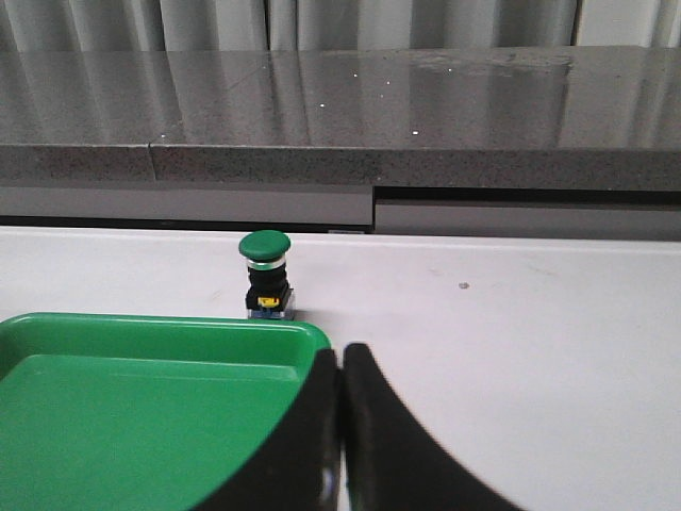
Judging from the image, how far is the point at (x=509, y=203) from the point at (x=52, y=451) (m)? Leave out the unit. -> 0.435
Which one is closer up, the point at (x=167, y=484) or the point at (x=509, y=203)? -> point at (x=167, y=484)
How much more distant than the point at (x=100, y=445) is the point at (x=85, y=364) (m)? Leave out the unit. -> 0.066
